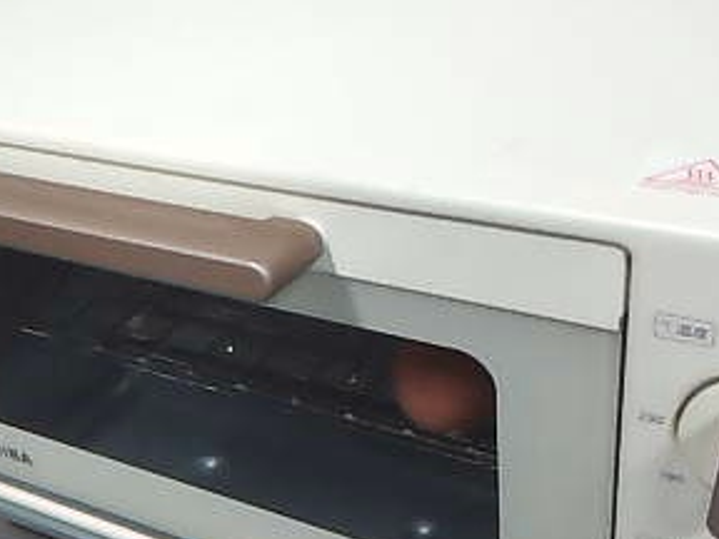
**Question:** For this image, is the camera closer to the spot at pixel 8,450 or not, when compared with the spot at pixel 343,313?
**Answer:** No.

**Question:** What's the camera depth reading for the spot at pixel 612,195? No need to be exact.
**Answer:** Approximately 27 centimetres.

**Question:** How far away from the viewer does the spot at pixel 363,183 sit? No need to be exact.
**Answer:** Approximately 29 centimetres.

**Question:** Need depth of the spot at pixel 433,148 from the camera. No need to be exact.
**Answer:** Approximately 30 centimetres.

